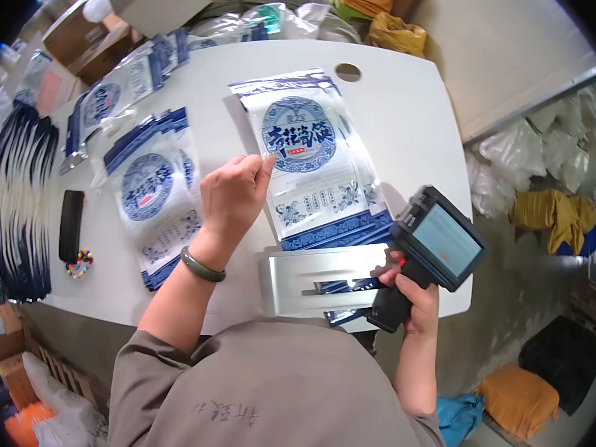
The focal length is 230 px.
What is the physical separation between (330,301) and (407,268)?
0.417ft

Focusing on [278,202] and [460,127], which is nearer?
[278,202]

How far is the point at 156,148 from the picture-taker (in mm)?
350

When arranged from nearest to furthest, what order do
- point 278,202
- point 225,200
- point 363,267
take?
point 225,200 < point 278,202 < point 363,267

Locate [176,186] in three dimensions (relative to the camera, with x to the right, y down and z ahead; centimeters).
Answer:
(-20.6, -6.6, 34.6)

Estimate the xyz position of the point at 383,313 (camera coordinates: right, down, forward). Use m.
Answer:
(0.133, 0.139, 0.320)

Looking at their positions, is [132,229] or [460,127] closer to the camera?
[132,229]

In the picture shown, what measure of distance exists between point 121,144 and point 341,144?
0.428 meters

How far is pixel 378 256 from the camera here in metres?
0.390

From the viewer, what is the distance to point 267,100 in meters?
0.290

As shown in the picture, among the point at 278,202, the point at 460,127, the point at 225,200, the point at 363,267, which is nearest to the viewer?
the point at 225,200

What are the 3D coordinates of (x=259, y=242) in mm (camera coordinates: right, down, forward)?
(-63, 30, 367)

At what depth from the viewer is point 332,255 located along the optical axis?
37.8 centimetres

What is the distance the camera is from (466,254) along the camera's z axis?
0.828ft

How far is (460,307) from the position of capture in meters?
0.359

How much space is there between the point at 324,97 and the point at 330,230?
0.737 feet

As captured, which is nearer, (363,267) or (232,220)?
(232,220)

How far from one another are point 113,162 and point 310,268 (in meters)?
0.441

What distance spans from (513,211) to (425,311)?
58.35 inches

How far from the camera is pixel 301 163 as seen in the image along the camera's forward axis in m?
0.334

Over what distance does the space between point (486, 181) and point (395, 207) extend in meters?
0.916

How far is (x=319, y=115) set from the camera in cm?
34.2

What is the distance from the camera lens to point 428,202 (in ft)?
0.850
